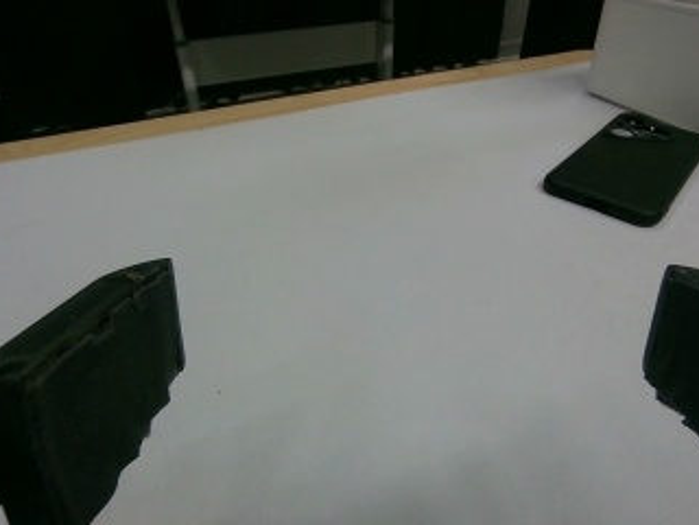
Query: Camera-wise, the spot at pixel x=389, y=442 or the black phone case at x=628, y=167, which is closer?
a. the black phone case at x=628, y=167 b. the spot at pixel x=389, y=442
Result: b
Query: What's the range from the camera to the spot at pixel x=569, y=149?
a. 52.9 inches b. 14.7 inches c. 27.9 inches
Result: b
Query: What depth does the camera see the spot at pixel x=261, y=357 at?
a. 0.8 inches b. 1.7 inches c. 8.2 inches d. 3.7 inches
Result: c
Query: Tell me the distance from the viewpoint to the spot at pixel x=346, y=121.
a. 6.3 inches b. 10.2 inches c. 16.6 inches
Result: c
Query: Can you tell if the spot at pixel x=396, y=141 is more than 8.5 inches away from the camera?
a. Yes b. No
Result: a
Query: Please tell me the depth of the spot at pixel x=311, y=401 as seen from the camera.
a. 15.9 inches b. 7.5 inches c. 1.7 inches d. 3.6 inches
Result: b
